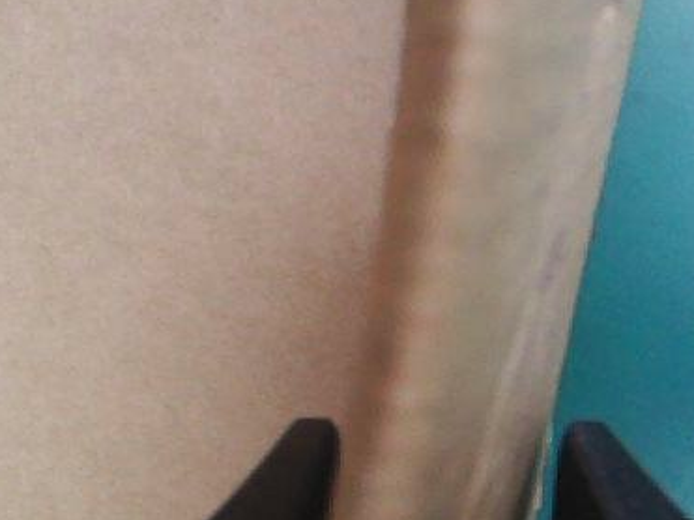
How much distance separates the camera from the spot at x=92, y=15?
(A) 15.4cm
(B) 33.2cm
(C) 71.5cm
(D) 7.2cm
-> A
Between the spot at x=38, y=509 and the spot at x=285, y=47, which is at greater depth?
(A) the spot at x=285, y=47
(B) the spot at x=38, y=509
-> B
I'd like the distance from the camera to the spot at x=202, y=470.
(A) 11.6cm
(B) 24.3cm
(C) 16.8cm
(D) 35.1cm
-> C
Any idea how far the spot at x=38, y=509 is from the spot at x=92, y=15?
(A) 3.9cm
(B) 9.1cm
(C) 6.0cm
-> B
What depth does the camera see the spot at x=75, y=270 at?
(A) 16.6cm
(B) 33.1cm
(C) 23.5cm
(D) 11.8cm
-> A
Depth of the spot at x=210, y=100 from the viewer?
(A) 15.2cm
(B) 8.1cm
-> A
Give me the depth of the spot at x=236, y=21.
(A) 14.8cm
(B) 30.2cm
(C) 3.5cm
(D) 7.2cm
-> A
